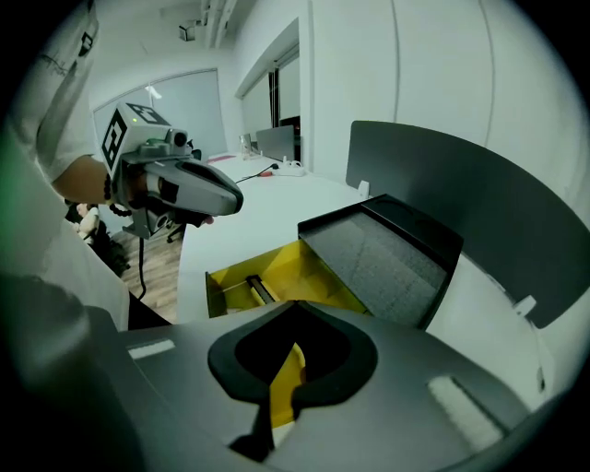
* **viewer distance to the tray at pixel (304, 273):** 229 mm.
* **distance between the dark bar at pixel (260, 290) and the tray at pixel (304, 273):** 78 mm.
* **the dark bar at pixel (260, 290) camera distance:** 193 mm.
* **estimated depth of the surface at (336, 126):** 553 mm.
* **camera depth of the surface at (414, 300):** 123 mm.
* **the surface at (274, 307) z distance from camera:** 97 mm.
* **farther from viewpoint the surface at (410, 195) vs the surface at (288, 157):** The surface at (288, 157).
* **lens-to-surface at (309, 291) distance:** 203 mm.
